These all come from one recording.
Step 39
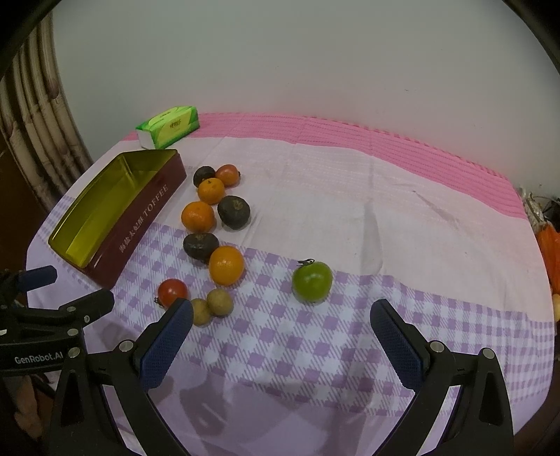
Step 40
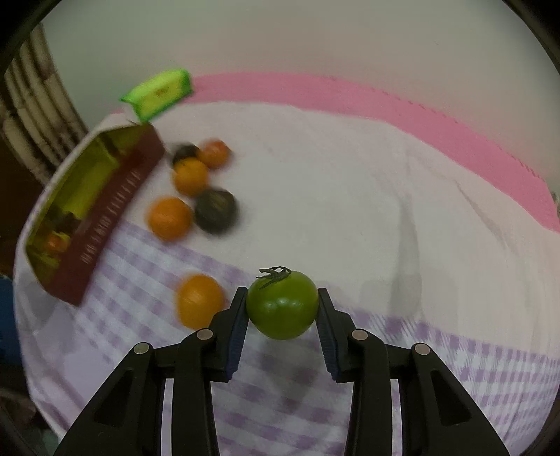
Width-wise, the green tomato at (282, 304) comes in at 1.3 in.
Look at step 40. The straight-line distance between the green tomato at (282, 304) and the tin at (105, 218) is 8.2 in.
